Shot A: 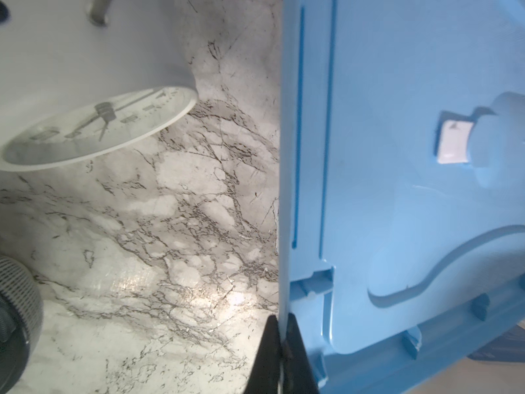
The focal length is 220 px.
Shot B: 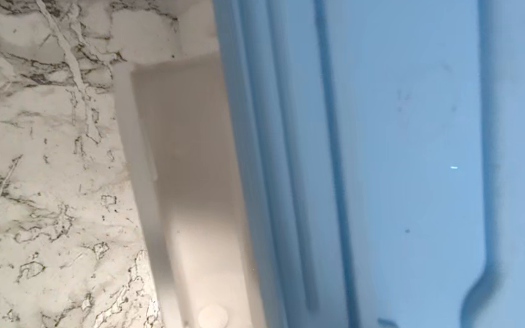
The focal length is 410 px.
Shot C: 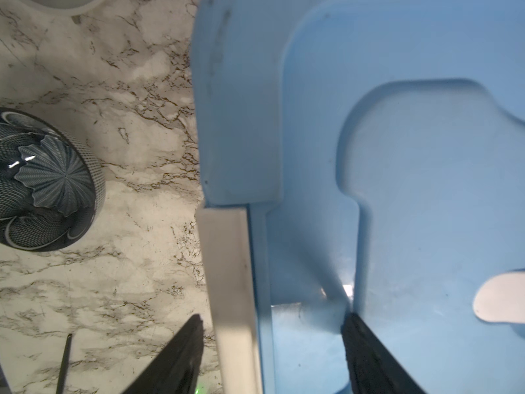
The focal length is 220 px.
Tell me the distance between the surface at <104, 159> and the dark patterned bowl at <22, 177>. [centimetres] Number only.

7.0

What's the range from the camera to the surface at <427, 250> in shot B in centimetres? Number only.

9.4

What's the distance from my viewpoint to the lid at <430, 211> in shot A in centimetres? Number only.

10.7

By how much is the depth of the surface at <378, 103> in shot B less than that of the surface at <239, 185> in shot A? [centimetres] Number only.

12.6

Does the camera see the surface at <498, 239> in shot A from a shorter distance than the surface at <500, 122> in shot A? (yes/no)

no

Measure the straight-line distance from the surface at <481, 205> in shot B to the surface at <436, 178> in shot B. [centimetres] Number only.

1.5

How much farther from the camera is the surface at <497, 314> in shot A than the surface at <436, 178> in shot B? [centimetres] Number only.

4.5

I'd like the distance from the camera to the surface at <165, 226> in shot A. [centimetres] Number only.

20.8

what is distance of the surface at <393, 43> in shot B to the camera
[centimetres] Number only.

8.6

